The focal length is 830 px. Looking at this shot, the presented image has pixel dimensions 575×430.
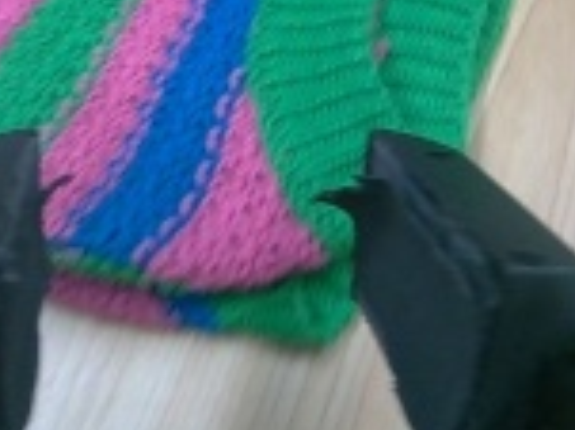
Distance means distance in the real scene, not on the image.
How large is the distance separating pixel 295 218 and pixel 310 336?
0.067 feet

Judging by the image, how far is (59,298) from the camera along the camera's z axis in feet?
0.491

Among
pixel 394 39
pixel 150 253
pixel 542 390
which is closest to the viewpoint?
pixel 542 390

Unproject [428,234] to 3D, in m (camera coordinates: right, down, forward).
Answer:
(0.014, 0.002, 0.090)

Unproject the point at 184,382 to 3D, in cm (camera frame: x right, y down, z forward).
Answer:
(-1.8, 2.9, 14.4)

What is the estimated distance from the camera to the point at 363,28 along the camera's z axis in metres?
0.159

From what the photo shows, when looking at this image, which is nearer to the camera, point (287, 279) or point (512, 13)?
point (287, 279)

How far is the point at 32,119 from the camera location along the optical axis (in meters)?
0.144

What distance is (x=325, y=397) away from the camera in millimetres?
142

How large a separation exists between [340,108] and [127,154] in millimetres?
39

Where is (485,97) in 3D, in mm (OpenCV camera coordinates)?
(37, -23, 167)

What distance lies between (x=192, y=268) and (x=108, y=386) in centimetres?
2.7

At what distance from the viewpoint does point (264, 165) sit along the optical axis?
146mm

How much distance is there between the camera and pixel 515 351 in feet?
0.268

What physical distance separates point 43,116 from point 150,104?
0.019 metres

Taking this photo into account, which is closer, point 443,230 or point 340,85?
point 443,230

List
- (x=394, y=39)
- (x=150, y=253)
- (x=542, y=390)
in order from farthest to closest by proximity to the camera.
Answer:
(x=394, y=39) → (x=150, y=253) → (x=542, y=390)

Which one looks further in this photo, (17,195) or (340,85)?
(340,85)

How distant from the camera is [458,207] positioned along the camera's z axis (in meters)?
0.090

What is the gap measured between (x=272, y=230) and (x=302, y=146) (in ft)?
0.054

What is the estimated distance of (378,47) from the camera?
0.161 metres

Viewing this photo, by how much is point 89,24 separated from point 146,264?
0.164 feet

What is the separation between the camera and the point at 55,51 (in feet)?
0.494
